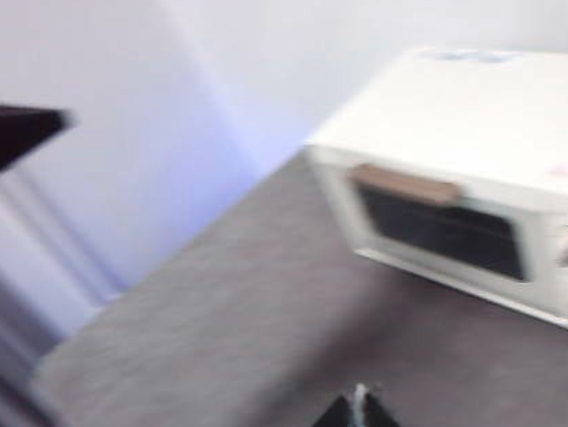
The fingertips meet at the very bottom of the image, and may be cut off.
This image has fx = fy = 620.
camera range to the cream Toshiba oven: 507mm
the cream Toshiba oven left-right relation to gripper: right
